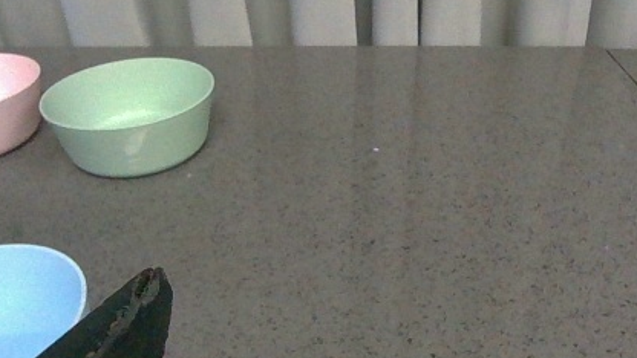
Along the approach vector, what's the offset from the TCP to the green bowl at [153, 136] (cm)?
26.8 cm
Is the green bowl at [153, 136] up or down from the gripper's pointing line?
Down
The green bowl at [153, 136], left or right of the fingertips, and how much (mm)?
Left by 136 mm
